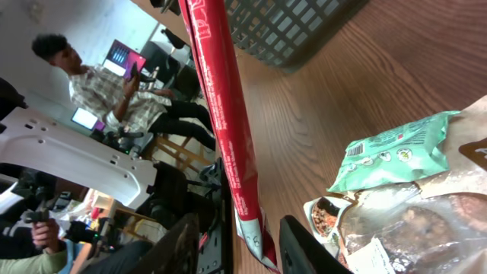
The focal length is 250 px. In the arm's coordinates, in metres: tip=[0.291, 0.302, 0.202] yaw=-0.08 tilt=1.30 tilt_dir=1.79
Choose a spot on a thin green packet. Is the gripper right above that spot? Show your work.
Thin green packet: pixel (398, 156)
Going straight down, the gripper lands: below the picture
Offset right in the picture ≈ 0.039 m
Offset up in the picture ≈ 0.095 m
Picture right, in the arm's axes = (cos(yaw), sin(yaw)) = (cos(-0.08), sin(-0.08)) = (0.997, -0.080)
Picture up, in the arm's axes = (-sin(yaw), cos(yaw)) = (0.080, 0.997)
Move = offset right × picture right + offset up × picture up = 0.039 × (0.997, -0.080) + 0.095 × (0.080, 0.997) = (0.046, 0.092) m
Goal = tip + move = (0.291, 0.302) + (0.046, 0.092) = (0.337, 0.394) m
Distance to move = √(0.046² + 0.092²) = 0.103 m
Lined up (within 0.02 m)? 0.103 ≥ 0.02, so no
